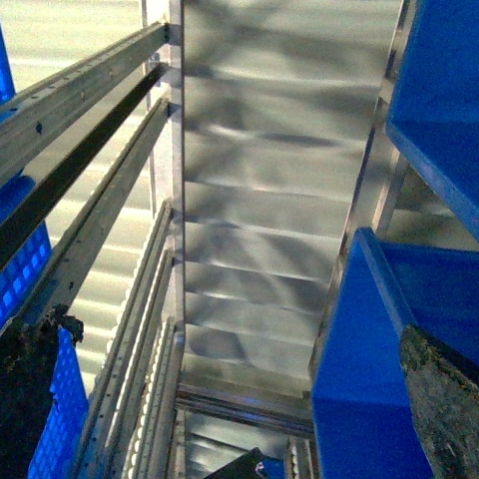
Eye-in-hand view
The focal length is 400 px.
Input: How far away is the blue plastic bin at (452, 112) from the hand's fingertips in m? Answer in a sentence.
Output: The straight-line distance between the gripper tips and the blue plastic bin at (452, 112) is 0.426 m.
